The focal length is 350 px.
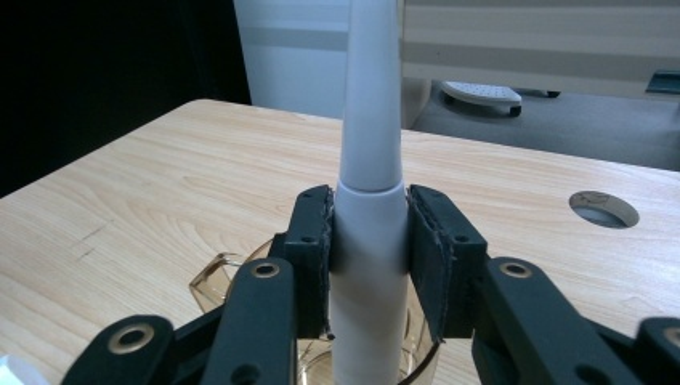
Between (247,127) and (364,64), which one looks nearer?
(364,64)

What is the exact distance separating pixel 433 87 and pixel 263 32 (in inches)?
37.09

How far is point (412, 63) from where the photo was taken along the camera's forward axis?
130.8 cm

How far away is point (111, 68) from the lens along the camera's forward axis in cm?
121.4

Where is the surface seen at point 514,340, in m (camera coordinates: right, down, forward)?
(0.028, 0.024, 0.056)

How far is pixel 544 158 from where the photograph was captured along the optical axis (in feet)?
1.187

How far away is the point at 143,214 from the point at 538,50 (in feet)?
3.991

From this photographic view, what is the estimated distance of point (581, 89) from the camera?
3.625 feet

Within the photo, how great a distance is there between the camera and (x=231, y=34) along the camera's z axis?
132.6 cm

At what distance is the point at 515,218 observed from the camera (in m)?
0.291

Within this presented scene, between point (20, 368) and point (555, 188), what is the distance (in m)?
0.425

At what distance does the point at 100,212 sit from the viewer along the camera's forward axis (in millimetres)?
335

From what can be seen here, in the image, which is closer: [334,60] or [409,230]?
[409,230]

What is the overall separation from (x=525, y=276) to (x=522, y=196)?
279 mm

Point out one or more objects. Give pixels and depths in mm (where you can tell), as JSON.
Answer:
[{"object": "clear amber cup", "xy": [212, 281]}, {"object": "white electric toothbrush", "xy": [369, 161], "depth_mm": 85}]

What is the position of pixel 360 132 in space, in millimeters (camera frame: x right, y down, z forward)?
(5, -14, 84)

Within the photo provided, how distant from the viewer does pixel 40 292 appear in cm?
25.9

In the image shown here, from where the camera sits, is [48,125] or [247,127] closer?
[247,127]
